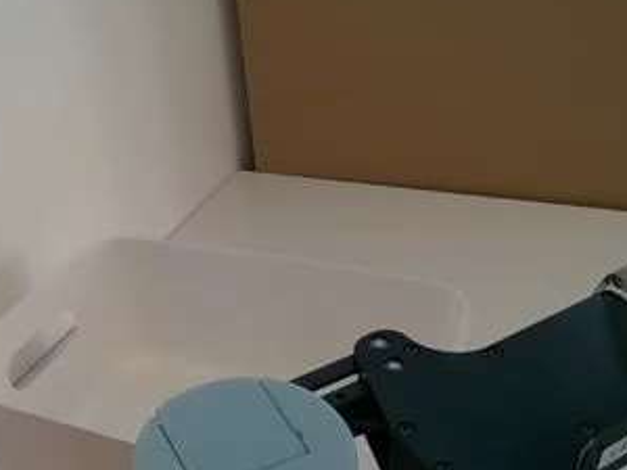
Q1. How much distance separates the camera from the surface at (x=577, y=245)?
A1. 79.0cm.

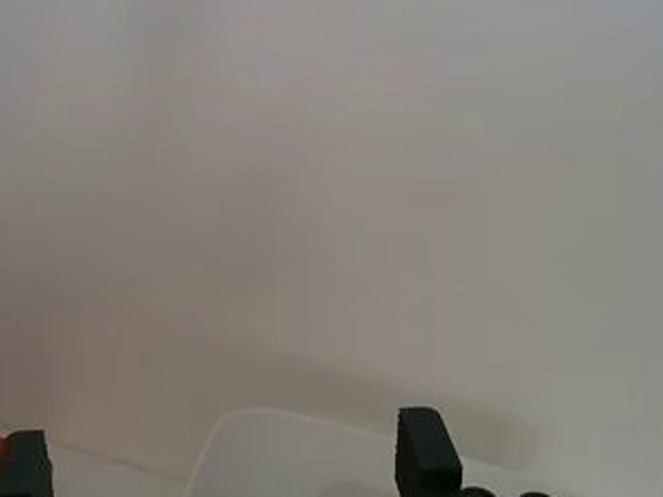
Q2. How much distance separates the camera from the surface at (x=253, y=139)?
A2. 44.1cm.

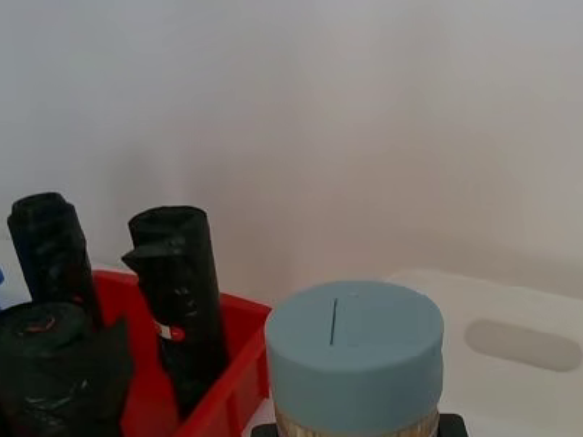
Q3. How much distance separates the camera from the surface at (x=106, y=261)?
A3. 63.0cm.

